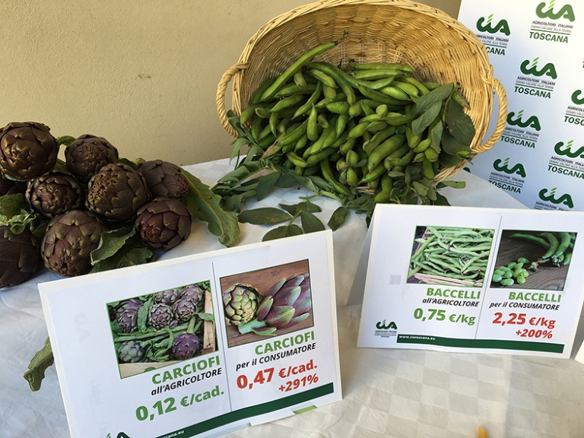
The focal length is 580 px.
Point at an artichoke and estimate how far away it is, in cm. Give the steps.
Location: (71, 242)
Edge pixels: (54, 271), (90, 211)
Apparent span = √((90 − 54)² + (271 − 211)²) = 70 px
True span ≈ 8.1 cm
Distance from the camera = focal length × true span ÷ apparent span = 580 × 8.1 ÷ 70 = 67.1 cm
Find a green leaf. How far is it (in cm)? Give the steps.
Location: (211, 211)
Edge pixels: (181, 169), (236, 242)
Apparent span = √((236 − 181)² + (242 − 169)²) = 91 px
True span ≈ 12.7 cm
Distance from the camera = focal length × true span ÷ apparent span = 580 × 12.7 ÷ 91 = 80.9 cm
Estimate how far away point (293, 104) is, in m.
0.926
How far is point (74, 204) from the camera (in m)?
0.704
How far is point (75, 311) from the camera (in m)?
0.576
